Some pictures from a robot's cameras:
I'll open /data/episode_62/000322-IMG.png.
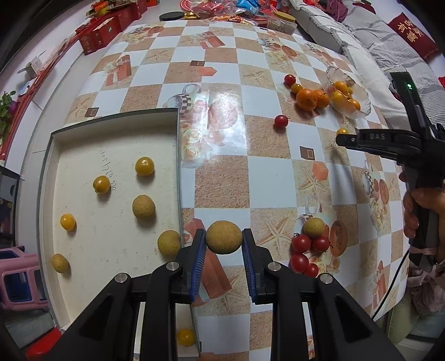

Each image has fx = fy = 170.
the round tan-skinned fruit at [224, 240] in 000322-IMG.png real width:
25mm
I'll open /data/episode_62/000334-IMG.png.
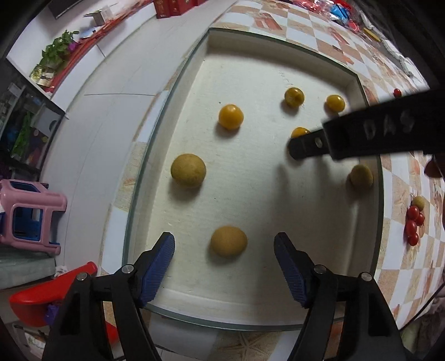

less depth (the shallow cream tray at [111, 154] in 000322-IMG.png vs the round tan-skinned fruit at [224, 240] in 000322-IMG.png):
the round tan-skinned fruit
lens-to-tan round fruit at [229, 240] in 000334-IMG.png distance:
114mm
